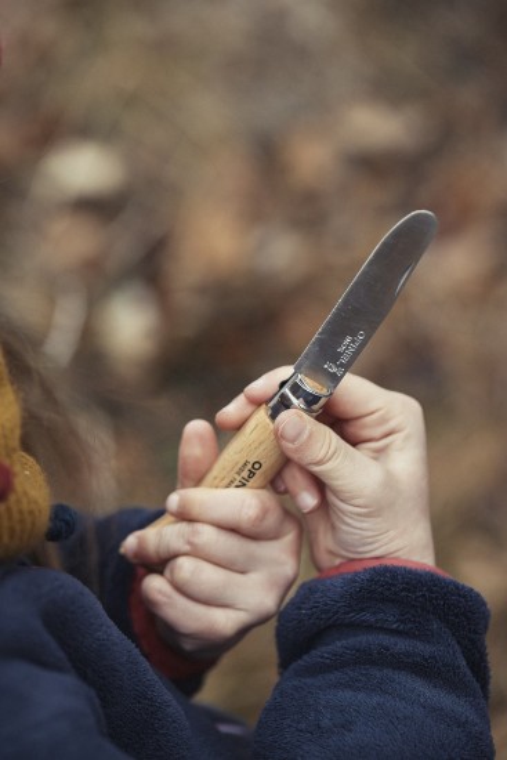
please estimate depth for the folding pocket knife
In m, please. ~0.594 m
How far off is the spot at [265, 565] from whoever took this picture (m)? ~0.662 m
Between the folding pocket knife at [328, 355] and the spot at [456, 643], what's the distance (m)? ~0.124 m
Say the depth of the spot at [413, 625]. In m, please. ~0.606 m
Give the depth of the spot at [456, 643] relative to the camera. In m, please. ~0.612 m
If I'm looking through this camera, how far away is the spot at [29, 415] (m)? ~0.632 m
